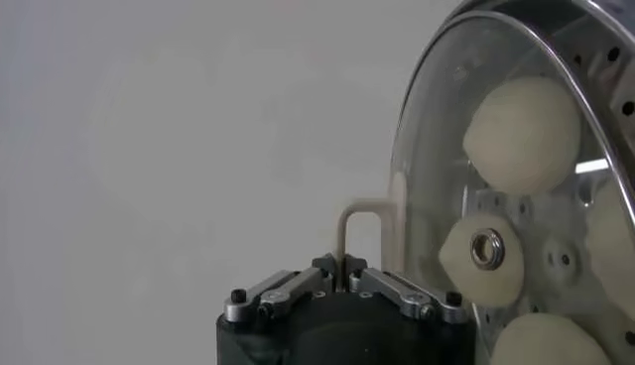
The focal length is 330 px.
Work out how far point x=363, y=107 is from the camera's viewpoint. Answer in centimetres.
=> 57.3 cm
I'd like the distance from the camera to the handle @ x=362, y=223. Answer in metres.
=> 0.541 m
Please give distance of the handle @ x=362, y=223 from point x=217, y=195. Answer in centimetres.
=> 24.2 cm
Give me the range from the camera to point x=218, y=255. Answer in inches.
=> 20.5 in
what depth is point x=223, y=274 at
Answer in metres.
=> 0.516 m
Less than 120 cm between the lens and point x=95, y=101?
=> yes
